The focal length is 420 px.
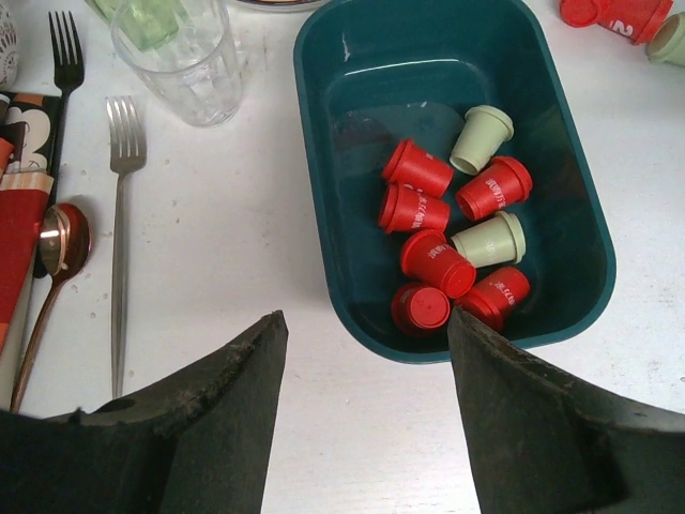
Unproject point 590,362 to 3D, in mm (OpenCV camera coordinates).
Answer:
(169, 71, 285)

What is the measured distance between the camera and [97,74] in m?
0.34

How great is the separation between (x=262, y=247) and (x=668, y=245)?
0.30 meters

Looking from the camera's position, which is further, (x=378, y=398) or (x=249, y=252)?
(x=249, y=252)

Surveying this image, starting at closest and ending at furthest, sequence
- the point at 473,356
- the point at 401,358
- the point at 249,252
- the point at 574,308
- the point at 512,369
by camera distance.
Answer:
the point at 512,369 → the point at 473,356 → the point at 401,358 → the point at 574,308 → the point at 249,252

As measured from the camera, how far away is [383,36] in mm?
310

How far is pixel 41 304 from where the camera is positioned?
0.29 metres

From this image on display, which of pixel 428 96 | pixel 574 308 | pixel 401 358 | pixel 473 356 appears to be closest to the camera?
pixel 473 356

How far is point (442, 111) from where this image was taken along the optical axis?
325mm

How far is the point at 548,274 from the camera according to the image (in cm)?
28.7

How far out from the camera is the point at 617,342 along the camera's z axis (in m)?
0.29

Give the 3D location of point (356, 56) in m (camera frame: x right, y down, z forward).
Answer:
(0.010, -0.156, 0.320)

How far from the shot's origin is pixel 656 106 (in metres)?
0.33

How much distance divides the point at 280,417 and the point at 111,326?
0.438ft

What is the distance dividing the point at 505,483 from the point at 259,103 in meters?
0.31

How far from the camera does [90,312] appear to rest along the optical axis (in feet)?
0.96

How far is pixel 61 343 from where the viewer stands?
289mm

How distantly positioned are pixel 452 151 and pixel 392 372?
16.2 cm

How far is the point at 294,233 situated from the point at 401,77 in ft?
0.50

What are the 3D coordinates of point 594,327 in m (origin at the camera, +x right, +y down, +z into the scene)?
(0.176, 0.048, 0.290)

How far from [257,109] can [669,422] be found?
0.33 meters

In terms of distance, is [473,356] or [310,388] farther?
[310,388]

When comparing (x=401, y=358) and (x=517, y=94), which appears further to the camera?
(x=517, y=94)
